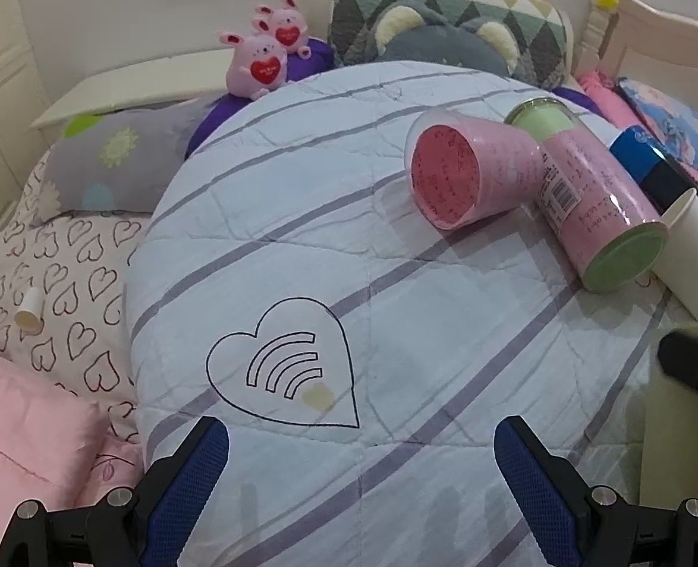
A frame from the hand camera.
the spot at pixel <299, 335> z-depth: 162 mm
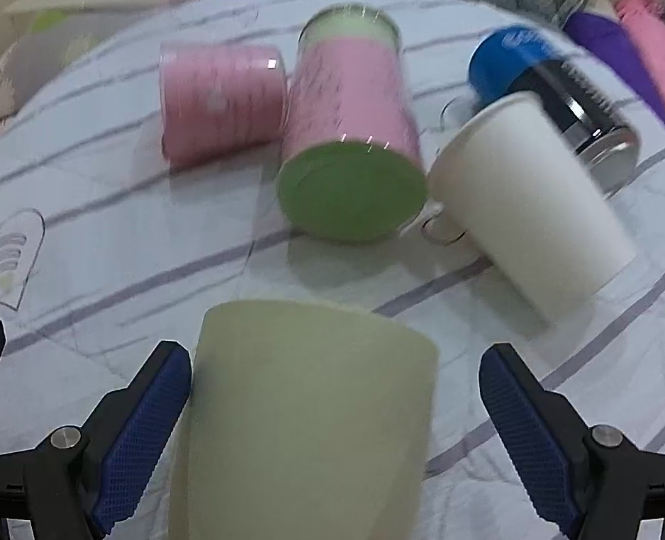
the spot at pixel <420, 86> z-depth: 282 mm
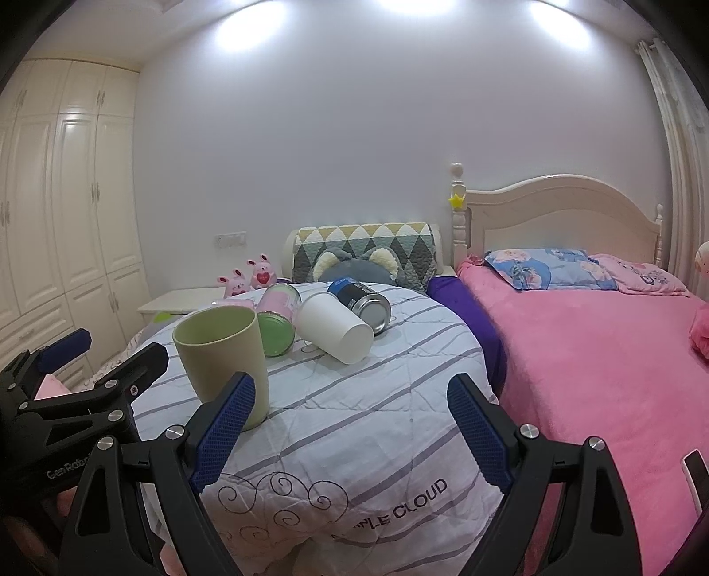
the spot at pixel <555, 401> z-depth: 392 mm
